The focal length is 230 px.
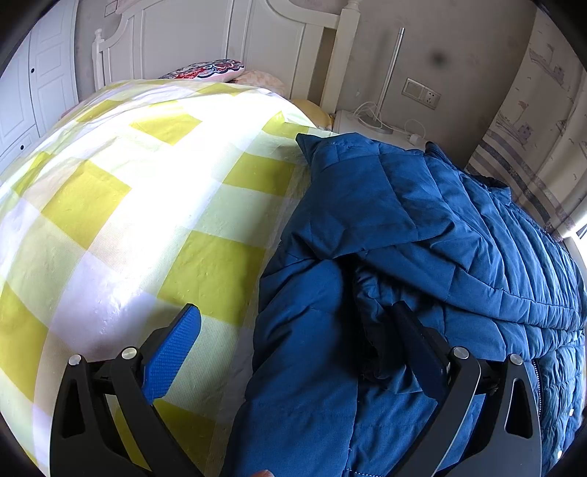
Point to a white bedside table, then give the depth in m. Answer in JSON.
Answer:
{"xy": [363, 125], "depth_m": 0.757}

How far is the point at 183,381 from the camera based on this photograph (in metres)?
0.092

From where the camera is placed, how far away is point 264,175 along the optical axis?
7.93 inches

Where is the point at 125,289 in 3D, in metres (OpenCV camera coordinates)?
(-0.101, 0.028, 0.105)

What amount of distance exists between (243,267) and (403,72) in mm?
998

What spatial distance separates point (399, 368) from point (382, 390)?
0.014m

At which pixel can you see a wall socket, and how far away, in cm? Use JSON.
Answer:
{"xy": [422, 94], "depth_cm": 69.6}

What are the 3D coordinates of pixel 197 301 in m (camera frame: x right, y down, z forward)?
(-0.056, 0.034, 0.121)

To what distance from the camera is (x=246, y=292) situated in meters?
0.130

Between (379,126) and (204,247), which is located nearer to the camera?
(204,247)

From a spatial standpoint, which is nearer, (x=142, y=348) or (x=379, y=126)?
(x=142, y=348)

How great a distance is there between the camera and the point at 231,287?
130mm

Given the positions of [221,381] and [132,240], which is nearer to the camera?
[221,381]

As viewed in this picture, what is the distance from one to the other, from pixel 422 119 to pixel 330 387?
1.077 meters

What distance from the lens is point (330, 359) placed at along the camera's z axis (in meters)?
0.094

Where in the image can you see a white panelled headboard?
(228, 44)

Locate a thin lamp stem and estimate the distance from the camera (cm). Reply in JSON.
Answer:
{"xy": [389, 76], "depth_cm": 66.9}

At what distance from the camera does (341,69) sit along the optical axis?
686 millimetres

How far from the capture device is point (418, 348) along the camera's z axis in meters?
0.077

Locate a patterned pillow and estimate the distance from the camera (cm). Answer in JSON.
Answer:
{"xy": [206, 70], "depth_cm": 52.9}

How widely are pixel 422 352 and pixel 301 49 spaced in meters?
0.991

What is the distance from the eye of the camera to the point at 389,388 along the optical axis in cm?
8.2

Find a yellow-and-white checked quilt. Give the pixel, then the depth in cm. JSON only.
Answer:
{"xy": [139, 206], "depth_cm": 12.8}
